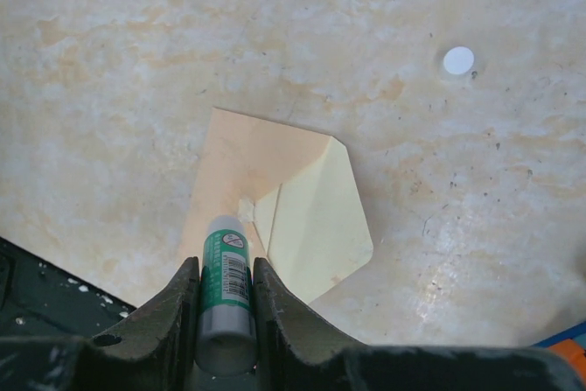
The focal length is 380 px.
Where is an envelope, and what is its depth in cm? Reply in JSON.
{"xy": [274, 178], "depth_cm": 33.7}
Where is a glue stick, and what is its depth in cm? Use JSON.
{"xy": [225, 330], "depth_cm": 10.8}
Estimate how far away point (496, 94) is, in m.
0.279
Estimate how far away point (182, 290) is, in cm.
10.5
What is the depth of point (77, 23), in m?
0.387
